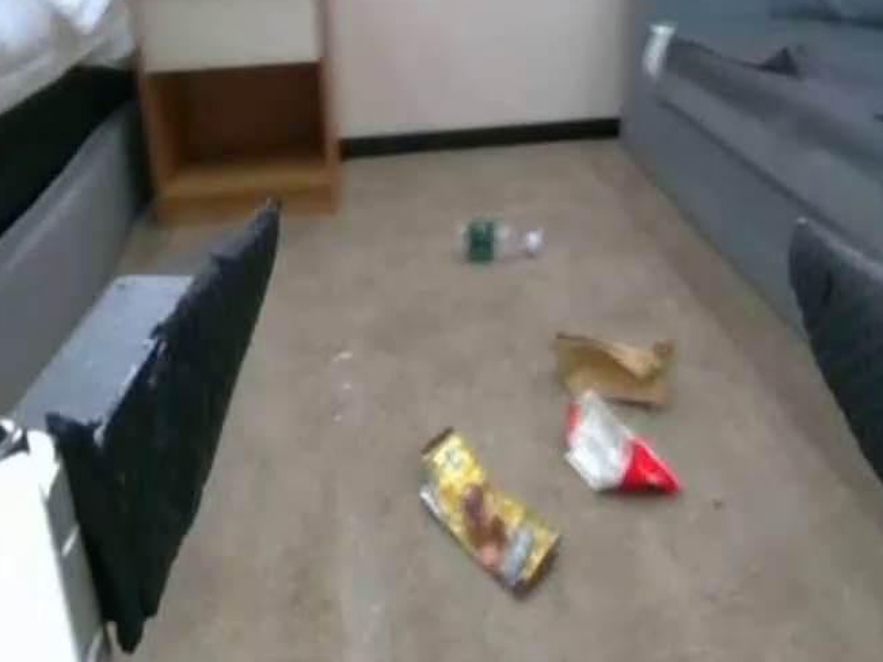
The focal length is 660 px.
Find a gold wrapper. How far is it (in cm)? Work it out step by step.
Pixel: (512, 544)
Edges: (422, 453), (542, 573)
Size in pixels = √((542 − 422)² + (573 − 453)²) = 170 px
Physical size ≈ 20.5 cm
Distance from the camera = focal length × physical size ÷ size in pixels = 660 × 20.5 ÷ 170 = 79.6 cm
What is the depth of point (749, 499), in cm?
85.8
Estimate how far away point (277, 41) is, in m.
1.454
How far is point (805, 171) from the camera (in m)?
1.061
